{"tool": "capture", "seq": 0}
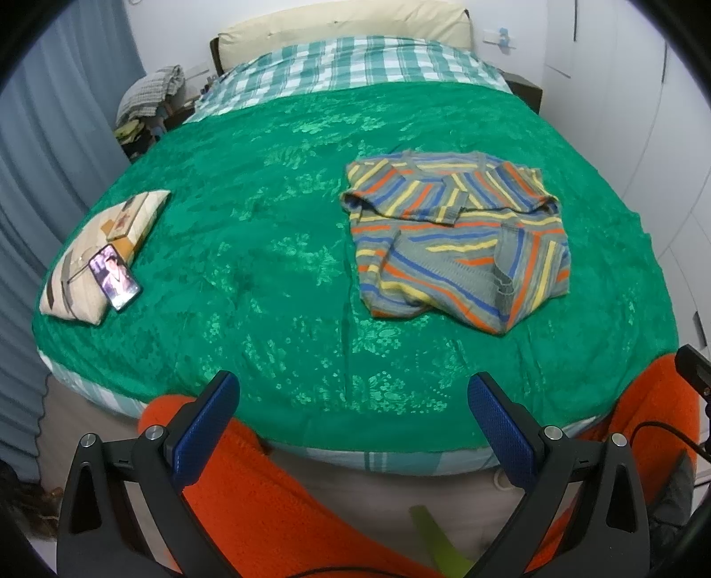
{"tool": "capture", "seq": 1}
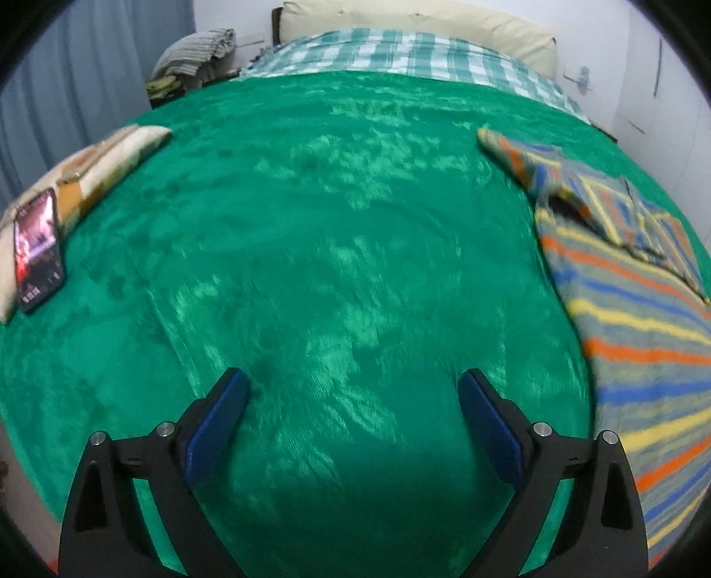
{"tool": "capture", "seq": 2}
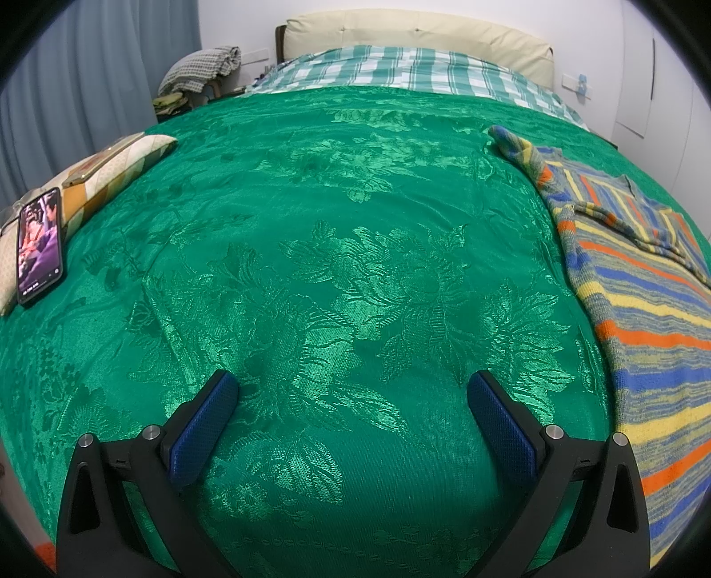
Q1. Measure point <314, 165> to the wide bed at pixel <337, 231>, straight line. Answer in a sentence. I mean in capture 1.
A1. The 3D distance between point <314, 165> and the wide bed at pixel <337, 231> comes to 109 mm.

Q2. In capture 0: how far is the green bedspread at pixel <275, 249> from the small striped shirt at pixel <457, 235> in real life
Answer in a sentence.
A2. The distance of the small striped shirt at pixel <457, 235> from the green bedspread at pixel <275, 249> is about 289 mm.

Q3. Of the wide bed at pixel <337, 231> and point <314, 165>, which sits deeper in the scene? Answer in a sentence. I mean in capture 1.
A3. Checking the wide bed at pixel <337, 231> against point <314, 165>, the farther from the camera turns out to be point <314, 165>.

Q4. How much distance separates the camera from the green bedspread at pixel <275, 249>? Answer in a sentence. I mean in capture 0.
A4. The green bedspread at pixel <275, 249> has a depth from the camera of 426 mm.

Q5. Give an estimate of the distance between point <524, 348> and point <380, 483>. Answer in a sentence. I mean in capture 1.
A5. A straight line from point <524, 348> to point <380, 483> would be 100 mm long.

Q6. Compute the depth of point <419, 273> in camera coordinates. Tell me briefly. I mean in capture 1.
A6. Point <419, 273> has a depth from the camera of 157 mm.

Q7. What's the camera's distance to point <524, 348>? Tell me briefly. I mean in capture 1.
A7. The camera's distance to point <524, 348> comes out to 125 mm.

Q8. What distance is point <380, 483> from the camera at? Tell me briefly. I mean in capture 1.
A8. Point <380, 483> is at a depth of 89 mm.

